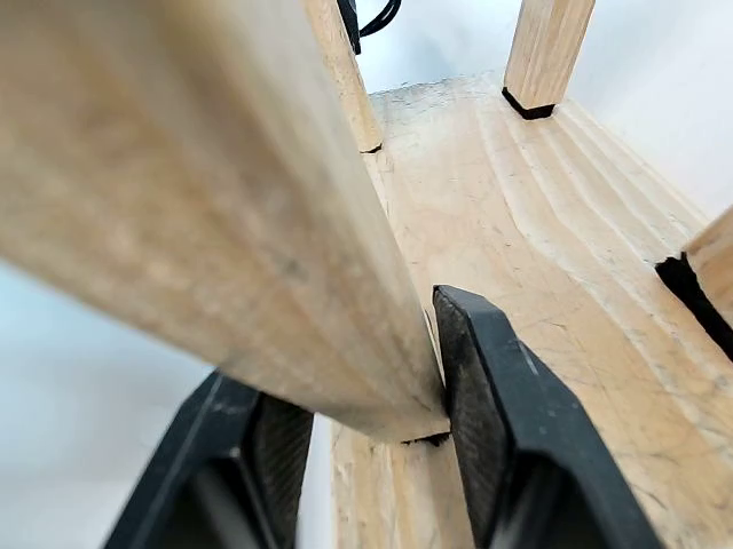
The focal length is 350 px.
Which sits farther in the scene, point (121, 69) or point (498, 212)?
point (498, 212)

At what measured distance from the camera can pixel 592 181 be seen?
160 mm

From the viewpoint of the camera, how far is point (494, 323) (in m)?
0.069

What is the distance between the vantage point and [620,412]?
0.318 ft

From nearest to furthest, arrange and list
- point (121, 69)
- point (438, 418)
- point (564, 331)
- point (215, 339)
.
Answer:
1. point (121, 69)
2. point (215, 339)
3. point (438, 418)
4. point (564, 331)

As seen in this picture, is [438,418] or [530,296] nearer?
[438,418]

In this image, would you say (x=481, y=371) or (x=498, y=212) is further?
(x=498, y=212)

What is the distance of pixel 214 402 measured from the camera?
0.206 feet

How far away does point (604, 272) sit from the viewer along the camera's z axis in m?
0.124

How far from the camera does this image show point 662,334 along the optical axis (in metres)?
0.107

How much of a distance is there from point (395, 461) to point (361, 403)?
37 millimetres

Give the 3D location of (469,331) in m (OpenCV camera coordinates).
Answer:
(0.019, 0.009, 0.068)

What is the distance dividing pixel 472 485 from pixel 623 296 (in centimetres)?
8.9

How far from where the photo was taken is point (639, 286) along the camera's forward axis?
0.388 ft

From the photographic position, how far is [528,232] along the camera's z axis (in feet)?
0.473

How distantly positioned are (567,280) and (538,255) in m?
0.015

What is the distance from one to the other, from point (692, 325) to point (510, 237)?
0.065 meters

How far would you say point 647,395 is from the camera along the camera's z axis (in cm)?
9.8

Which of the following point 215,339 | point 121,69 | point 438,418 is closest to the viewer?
point 121,69

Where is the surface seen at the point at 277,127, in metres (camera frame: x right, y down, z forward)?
(-0.012, -0.020, 0.043)

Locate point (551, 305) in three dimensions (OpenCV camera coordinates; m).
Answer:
(0.061, 0.007, 0.120)
